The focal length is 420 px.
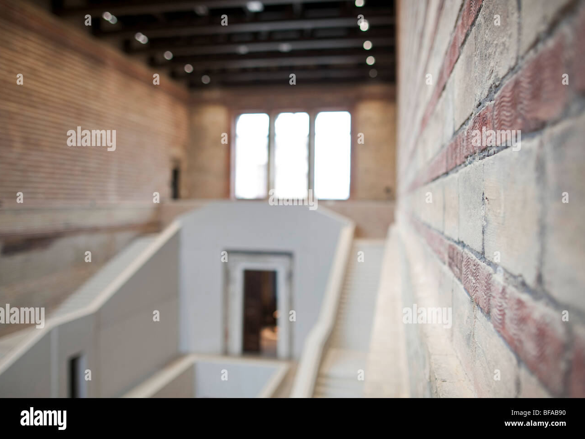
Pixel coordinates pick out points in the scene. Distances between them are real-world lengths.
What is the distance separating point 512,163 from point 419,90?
6.18 ft

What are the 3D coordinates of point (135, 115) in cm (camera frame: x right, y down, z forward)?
(-470, -310, 1271)

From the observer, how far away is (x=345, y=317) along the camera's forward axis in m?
8.46

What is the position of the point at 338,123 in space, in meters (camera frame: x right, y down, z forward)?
(1.74, -3.60, 15.96)

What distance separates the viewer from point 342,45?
459 inches

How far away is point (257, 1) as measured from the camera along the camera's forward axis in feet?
31.0

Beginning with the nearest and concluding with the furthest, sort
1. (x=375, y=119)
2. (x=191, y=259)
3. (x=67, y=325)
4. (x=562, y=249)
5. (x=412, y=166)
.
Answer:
(x=562, y=249), (x=412, y=166), (x=67, y=325), (x=191, y=259), (x=375, y=119)

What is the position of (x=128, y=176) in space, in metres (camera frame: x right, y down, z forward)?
(-4.81, -1.27, 12.45)

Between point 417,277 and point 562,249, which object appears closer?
point 562,249

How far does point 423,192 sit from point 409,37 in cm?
211

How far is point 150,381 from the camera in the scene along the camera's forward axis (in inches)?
381

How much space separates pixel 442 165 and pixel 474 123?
494 mm

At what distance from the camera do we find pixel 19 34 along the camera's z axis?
27.9 ft

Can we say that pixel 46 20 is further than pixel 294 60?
No

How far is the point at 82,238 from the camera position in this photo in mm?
10047

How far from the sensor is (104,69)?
1126 cm

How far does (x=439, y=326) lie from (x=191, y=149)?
53.4 ft

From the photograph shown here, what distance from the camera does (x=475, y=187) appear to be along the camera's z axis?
88 centimetres

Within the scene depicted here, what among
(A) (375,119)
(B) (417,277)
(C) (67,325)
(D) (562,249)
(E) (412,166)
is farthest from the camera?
(A) (375,119)

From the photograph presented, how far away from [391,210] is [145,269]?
658 cm

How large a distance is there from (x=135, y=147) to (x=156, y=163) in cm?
133

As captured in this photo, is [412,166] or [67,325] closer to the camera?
[412,166]

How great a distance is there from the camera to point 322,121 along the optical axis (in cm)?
1596
